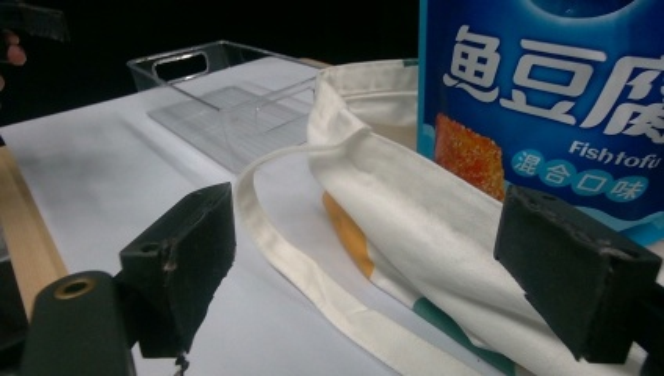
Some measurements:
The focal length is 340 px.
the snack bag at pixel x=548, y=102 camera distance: 6.9in
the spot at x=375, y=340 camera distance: 8.1in
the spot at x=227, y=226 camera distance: 3.6in
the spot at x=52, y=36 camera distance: 12.7in
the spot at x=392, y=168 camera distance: 8.1in
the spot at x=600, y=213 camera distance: 7.1in
